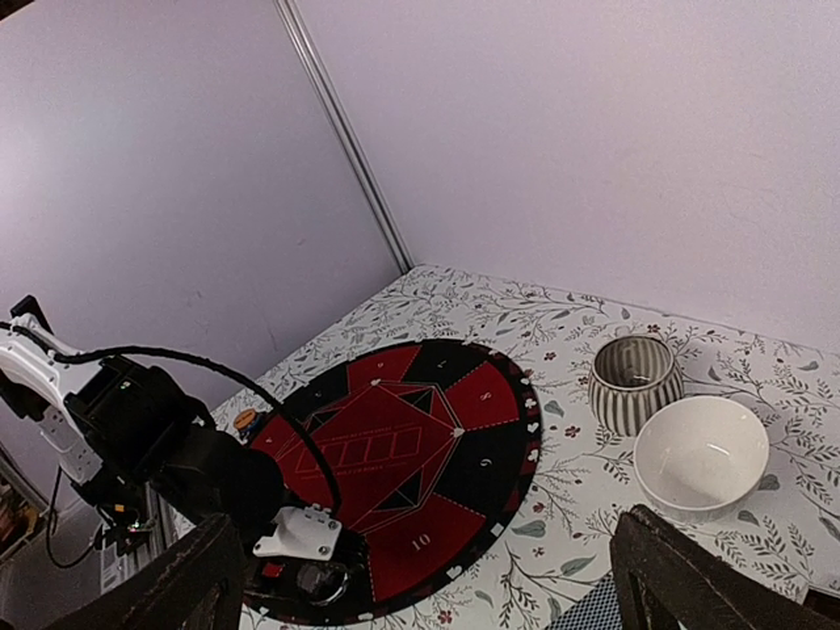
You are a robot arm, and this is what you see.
Which direction, left or right, aligns the end effector with the ribbed grey cup? Reply in plain English.
=> Easy: right.
how far is the white bowl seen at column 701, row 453 off the gripper centerline, left or right? (Unit: m) Reply in plain English.
=> Close to 0.247 metres to the right.
If we only count the gripper's forward direction, how far is the ribbed grey cup from the fingertips? (Unit: m) Reply in plain English.
=> Still 0.317 metres.
How far ahead of the fingertips, along the gripper's axis, is the white bowl? (Unit: m) Reply in plain English.
=> Around 0.183 metres to go.
